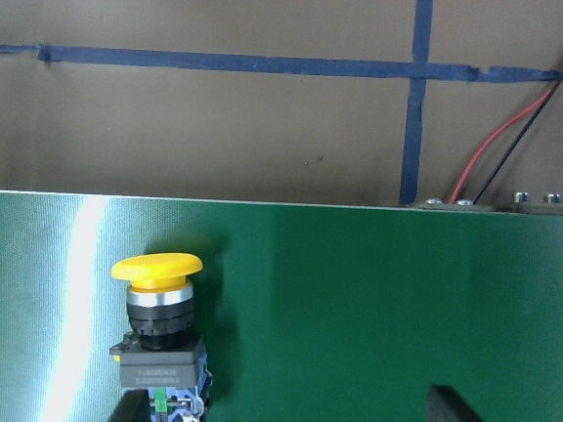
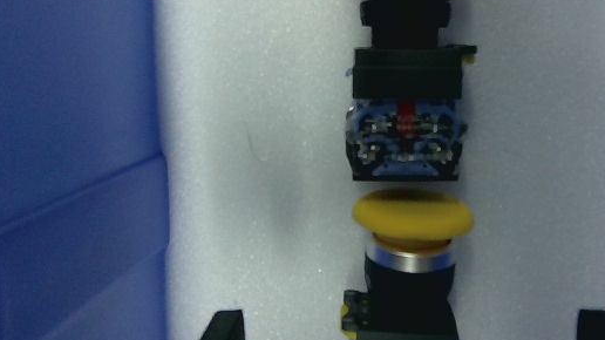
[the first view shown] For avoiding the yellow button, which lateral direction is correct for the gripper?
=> right
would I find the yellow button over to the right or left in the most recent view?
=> right
